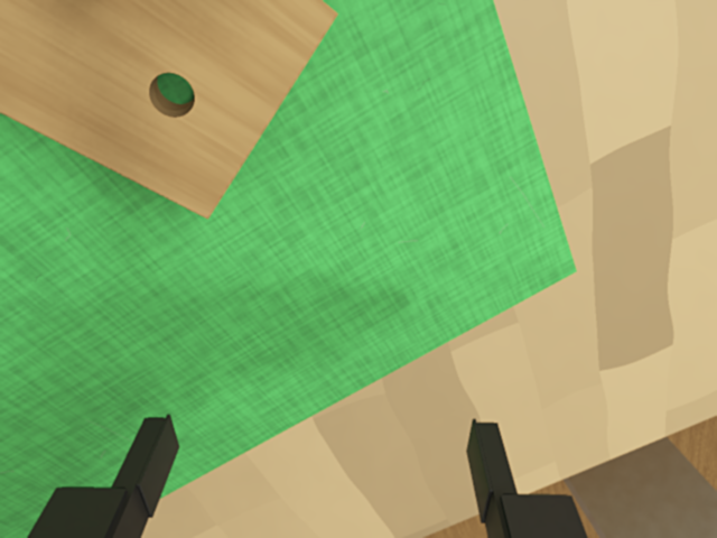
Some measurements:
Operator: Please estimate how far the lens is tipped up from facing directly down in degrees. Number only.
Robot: 34
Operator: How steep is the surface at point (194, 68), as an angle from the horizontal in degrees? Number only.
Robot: 0
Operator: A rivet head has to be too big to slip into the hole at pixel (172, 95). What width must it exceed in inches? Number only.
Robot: 0.4
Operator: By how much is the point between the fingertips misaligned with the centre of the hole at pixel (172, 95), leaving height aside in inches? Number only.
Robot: 3.2
